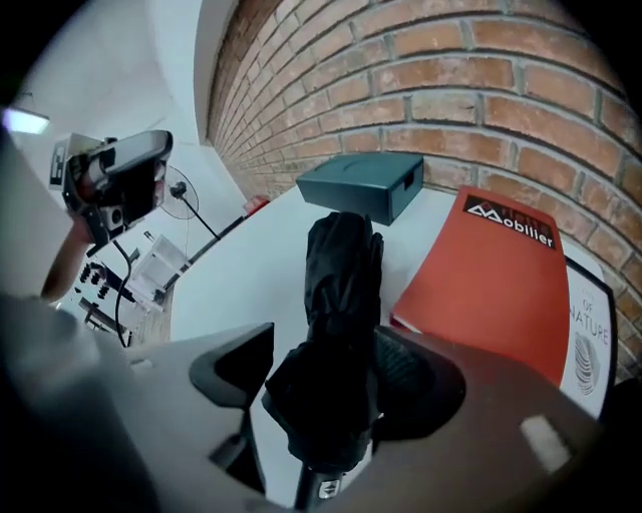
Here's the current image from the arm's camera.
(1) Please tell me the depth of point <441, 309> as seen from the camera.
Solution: 4.0 inches
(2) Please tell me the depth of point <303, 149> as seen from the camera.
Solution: 18.6 inches
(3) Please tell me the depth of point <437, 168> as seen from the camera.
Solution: 8.8 inches
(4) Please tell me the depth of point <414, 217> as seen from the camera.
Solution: 8.9 inches
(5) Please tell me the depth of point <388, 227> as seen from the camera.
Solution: 9.0 inches
